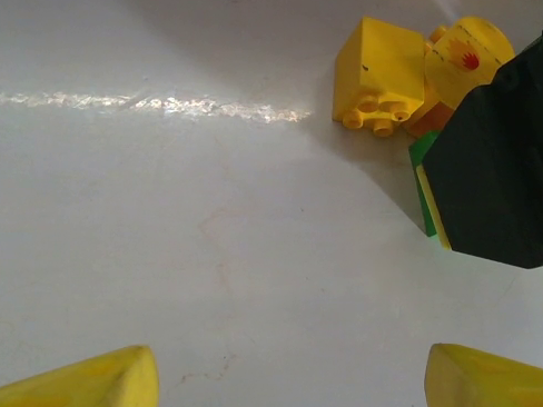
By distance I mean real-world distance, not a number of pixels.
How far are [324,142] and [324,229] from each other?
0.141 ft

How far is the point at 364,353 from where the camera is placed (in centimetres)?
18.2

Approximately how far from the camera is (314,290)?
18.5 centimetres

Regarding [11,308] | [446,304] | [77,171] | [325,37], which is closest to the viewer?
[11,308]

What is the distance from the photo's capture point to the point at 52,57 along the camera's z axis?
0.616 feet

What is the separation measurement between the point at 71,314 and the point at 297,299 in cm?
8.6

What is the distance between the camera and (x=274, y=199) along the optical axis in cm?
19.3

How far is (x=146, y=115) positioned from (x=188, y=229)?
5.4 cm

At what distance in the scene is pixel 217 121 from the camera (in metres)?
0.198

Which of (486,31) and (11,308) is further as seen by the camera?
(486,31)

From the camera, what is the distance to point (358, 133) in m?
0.215

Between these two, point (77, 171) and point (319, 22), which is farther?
point (319, 22)

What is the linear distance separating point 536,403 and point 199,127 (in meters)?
0.160

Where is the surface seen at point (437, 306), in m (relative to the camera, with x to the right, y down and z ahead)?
(0.076, 0.047, 0.197)

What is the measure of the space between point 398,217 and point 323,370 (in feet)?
0.259

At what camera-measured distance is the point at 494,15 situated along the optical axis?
0.882ft

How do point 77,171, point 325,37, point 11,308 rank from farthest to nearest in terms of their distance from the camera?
point 325,37
point 77,171
point 11,308

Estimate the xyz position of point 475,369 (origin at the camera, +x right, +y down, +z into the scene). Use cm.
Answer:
(3.6, 2.9, 7.6)

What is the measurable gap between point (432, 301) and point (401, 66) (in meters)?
0.107

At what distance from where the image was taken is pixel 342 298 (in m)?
0.187

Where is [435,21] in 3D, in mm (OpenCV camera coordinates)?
(96, -107, 253)

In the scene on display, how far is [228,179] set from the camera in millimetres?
190
